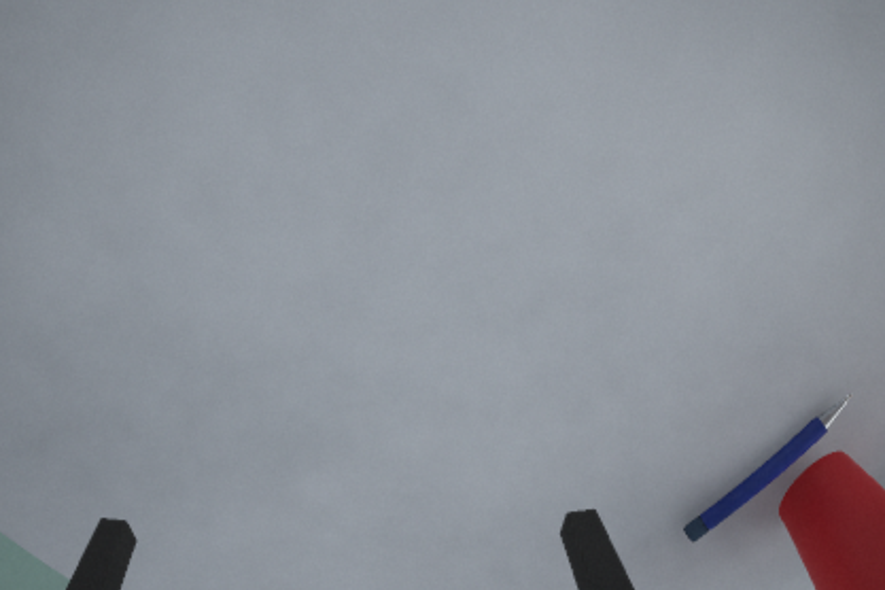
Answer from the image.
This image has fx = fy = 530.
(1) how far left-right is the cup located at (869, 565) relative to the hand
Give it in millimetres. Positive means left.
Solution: -219
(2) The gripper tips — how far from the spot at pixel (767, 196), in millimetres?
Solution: 167
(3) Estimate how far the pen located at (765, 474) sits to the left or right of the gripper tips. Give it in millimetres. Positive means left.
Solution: -186
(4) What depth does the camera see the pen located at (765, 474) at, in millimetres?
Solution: 194
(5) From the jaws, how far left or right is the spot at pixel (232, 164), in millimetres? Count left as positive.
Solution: 29
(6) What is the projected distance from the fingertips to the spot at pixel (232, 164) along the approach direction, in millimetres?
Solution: 62
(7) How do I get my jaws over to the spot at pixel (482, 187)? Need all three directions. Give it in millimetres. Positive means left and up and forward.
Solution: [-39, 66, 61]
